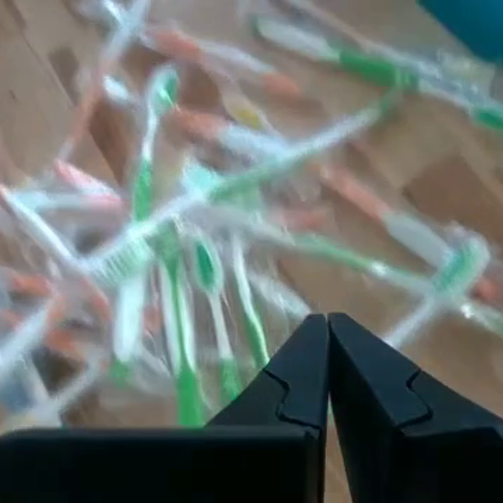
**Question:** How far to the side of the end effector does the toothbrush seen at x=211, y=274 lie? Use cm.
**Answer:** left by 4.9

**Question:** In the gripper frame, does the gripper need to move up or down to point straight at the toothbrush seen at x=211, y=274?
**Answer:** down

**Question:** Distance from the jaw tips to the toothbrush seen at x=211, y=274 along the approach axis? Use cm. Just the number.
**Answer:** 10.8

